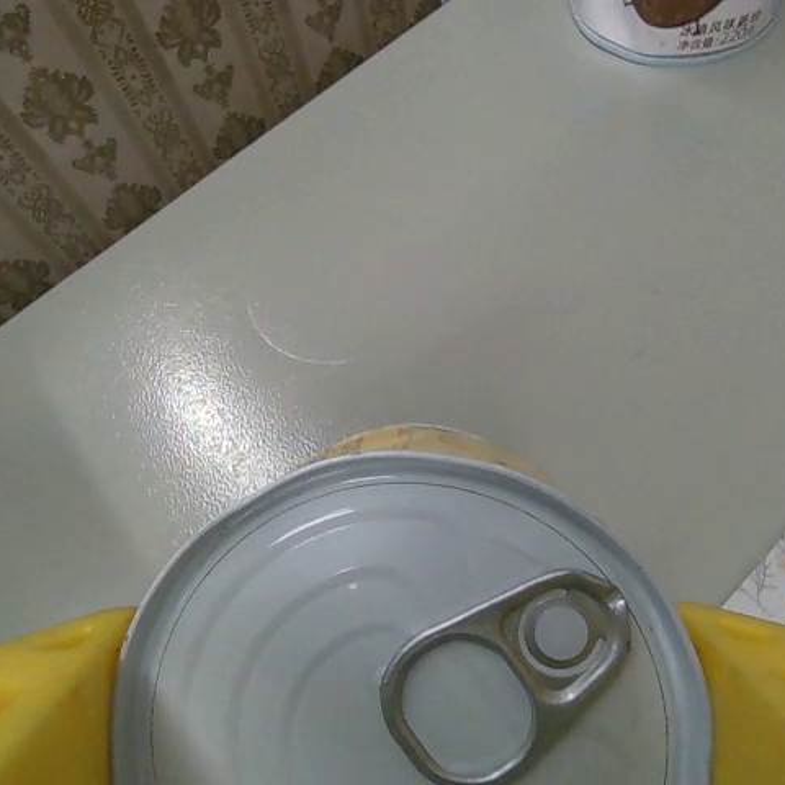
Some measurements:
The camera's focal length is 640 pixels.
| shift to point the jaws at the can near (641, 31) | right: 8.5 cm, up: 9.2 cm |
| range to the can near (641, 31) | 21.7 cm |
